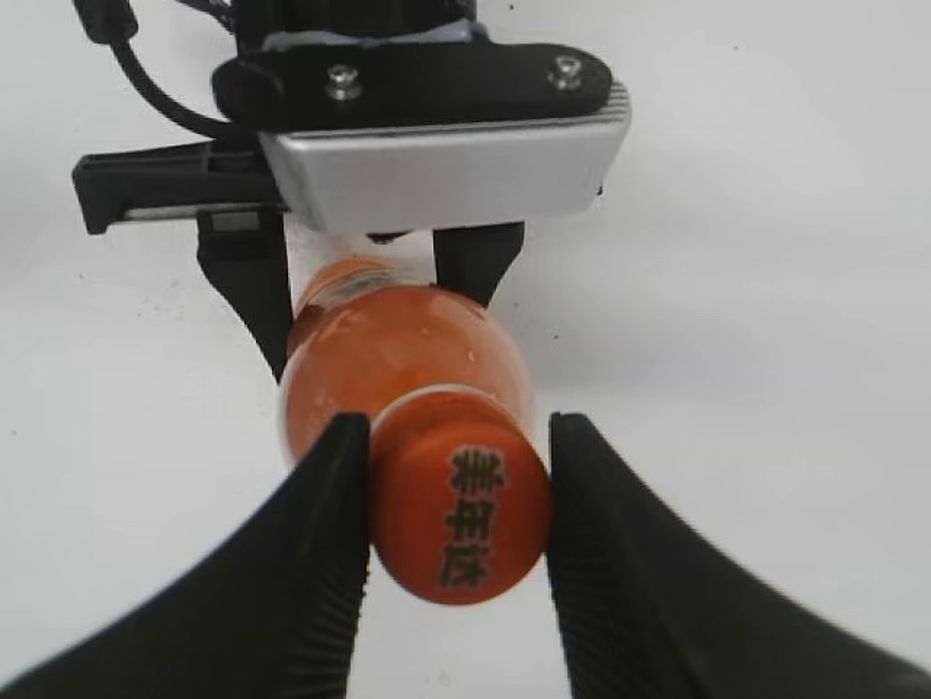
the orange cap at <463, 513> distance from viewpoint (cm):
10.3
